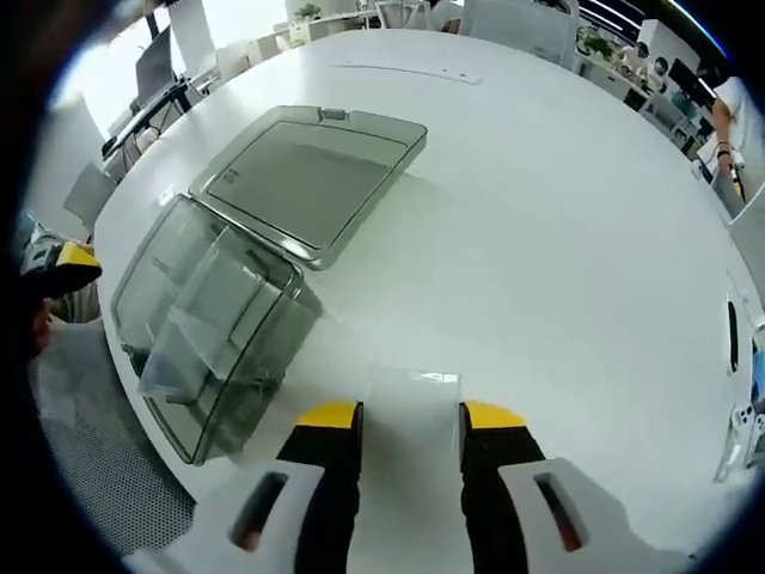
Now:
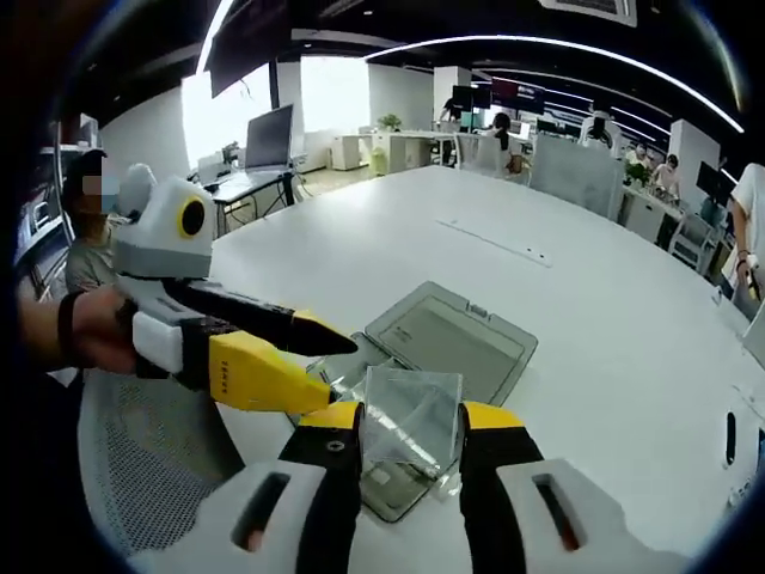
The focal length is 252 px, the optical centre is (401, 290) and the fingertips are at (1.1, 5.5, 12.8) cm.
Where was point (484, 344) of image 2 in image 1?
[353, 160]
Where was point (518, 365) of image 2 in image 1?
[395, 170]
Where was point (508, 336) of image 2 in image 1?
[379, 135]
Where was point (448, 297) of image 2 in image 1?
[299, 113]
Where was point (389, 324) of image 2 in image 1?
[219, 171]
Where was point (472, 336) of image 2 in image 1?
[337, 154]
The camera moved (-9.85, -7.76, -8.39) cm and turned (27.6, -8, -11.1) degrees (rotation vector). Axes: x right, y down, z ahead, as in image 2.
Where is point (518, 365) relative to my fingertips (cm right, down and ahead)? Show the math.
Same point in image 1: (395, 170)
Lens distortion: too large to triangulate
Depth ~ 23.6 cm
Right of the camera ~ 12.2 cm
Down from the camera ~ 7.8 cm
From the fingertips = (right, down, depth) - fingertips = (12.2, 7.8, 23.6) - (1.1, 5.5, 12.8) = (11.1, 2.3, 10.8) cm
Between the fingers? no
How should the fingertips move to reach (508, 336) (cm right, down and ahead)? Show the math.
Same point in image 1: (379, 135)
Lens distortion: too large to triangulate
Depth ~ 26.7 cm
Right of the camera ~ 12.2 cm
Down from the camera ~ 5.2 cm
From the fingertips = (right, down, depth) - fingertips = (12.2, 5.2, 26.7) - (1.1, 5.5, 12.8) = (11.1, -0.3, 13.9) cm
Between the fingers? no
